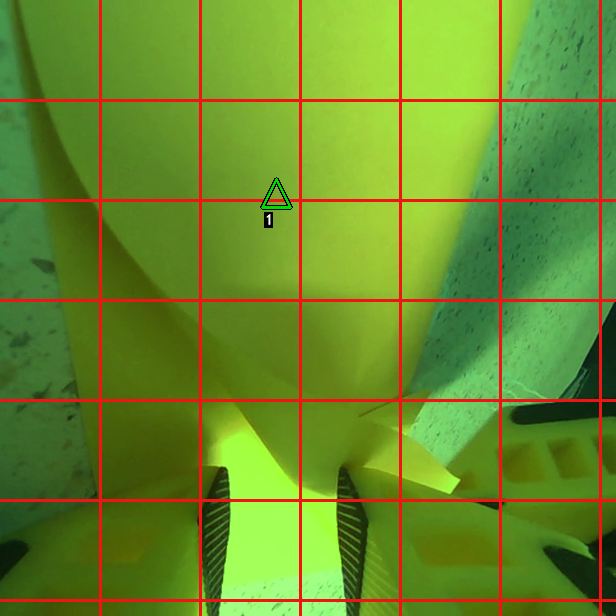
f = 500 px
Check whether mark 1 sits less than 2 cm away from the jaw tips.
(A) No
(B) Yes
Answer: A
